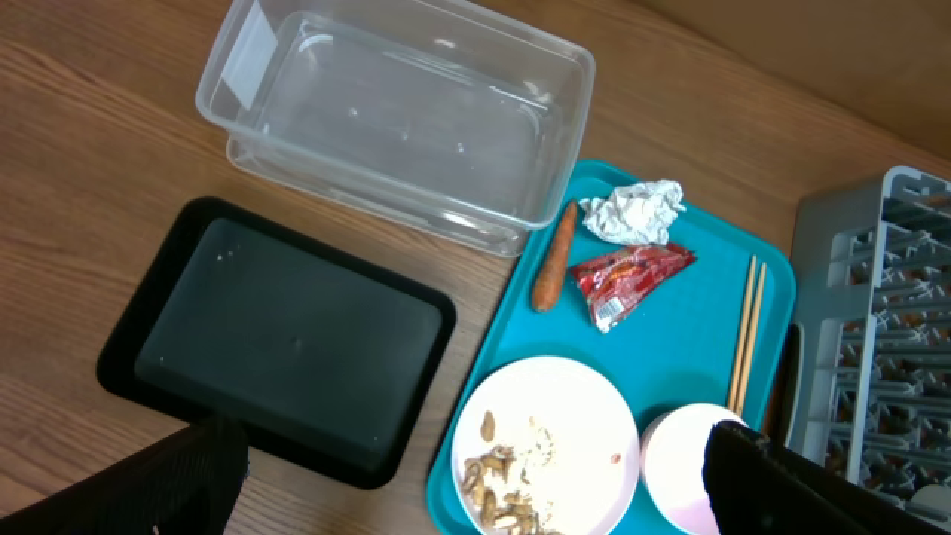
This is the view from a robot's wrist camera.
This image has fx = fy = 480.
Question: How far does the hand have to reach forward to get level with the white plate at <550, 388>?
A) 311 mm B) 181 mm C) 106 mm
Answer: A

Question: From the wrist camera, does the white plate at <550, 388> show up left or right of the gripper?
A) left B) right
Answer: B

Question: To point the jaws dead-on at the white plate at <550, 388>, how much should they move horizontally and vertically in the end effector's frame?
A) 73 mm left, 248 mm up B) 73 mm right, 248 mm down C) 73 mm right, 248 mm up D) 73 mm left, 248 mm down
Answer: B

